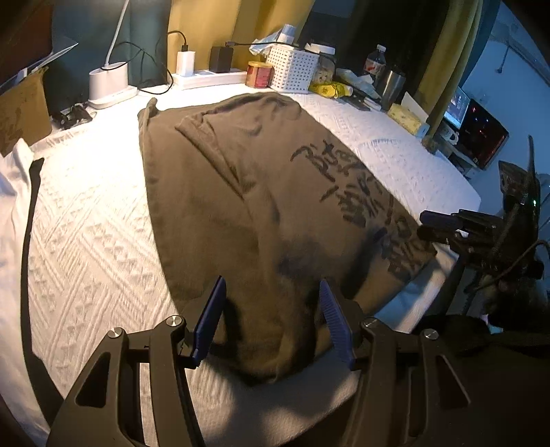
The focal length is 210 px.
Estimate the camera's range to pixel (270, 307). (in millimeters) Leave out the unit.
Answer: 126
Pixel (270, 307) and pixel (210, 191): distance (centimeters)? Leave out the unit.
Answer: 10.5
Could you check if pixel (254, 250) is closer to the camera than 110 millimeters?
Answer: no
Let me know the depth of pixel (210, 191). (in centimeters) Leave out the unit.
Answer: 17.1
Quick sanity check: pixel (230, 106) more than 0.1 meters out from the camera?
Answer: yes
